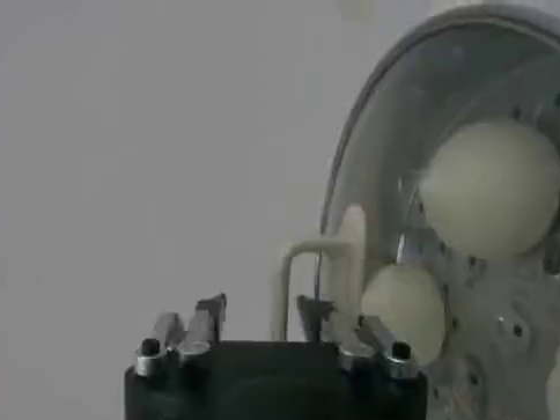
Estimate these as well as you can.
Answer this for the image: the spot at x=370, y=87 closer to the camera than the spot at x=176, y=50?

Yes

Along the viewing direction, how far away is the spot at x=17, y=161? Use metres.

0.497 m

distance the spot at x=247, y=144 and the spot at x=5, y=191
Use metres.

0.340 m

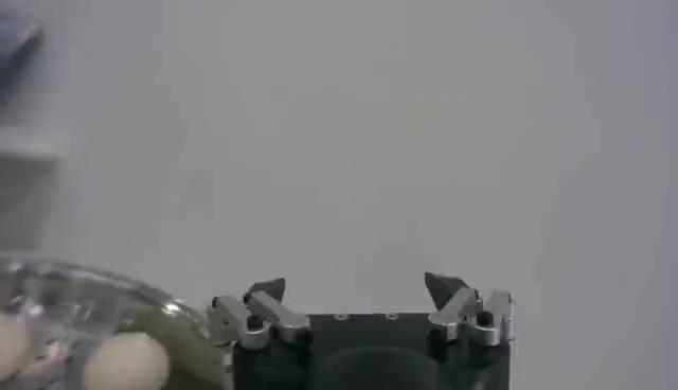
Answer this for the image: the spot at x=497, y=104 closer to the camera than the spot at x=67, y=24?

Yes

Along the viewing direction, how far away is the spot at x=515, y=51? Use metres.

0.540 m

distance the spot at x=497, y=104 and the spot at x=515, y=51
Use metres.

0.091 m

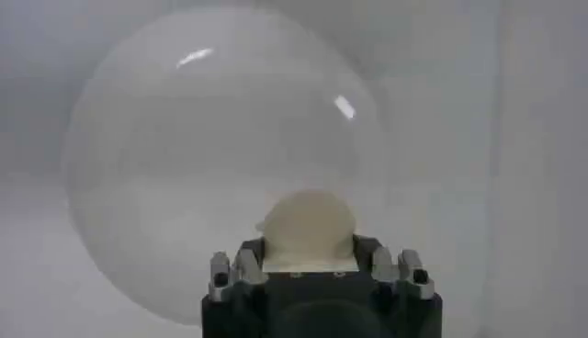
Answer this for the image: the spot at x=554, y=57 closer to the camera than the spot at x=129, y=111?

No

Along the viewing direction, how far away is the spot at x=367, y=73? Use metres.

0.374 m

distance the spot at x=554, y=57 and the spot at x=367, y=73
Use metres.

0.313 m

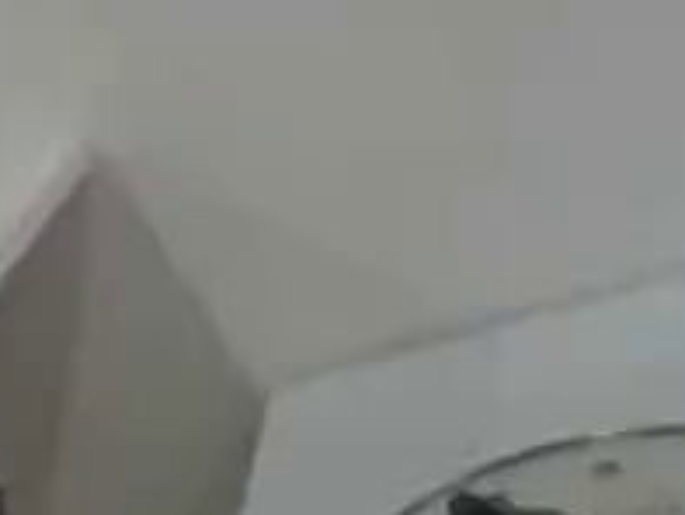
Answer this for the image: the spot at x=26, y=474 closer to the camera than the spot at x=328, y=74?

No

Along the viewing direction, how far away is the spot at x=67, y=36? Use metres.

0.723 m

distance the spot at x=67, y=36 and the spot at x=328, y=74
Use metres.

0.170 m

